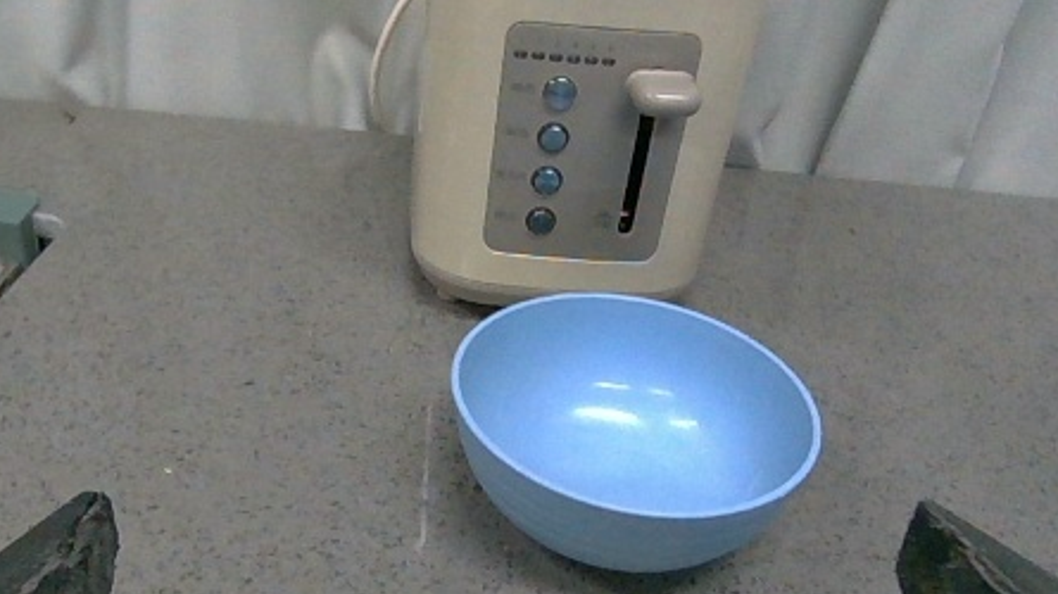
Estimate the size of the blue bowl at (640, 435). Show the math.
Physical span: about 13.1 cm
Edges: (460, 433), (819, 433)
Apparent span = 819 - 460 = 359 px
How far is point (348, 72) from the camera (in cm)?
70.6
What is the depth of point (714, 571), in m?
0.359
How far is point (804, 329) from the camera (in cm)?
51.7
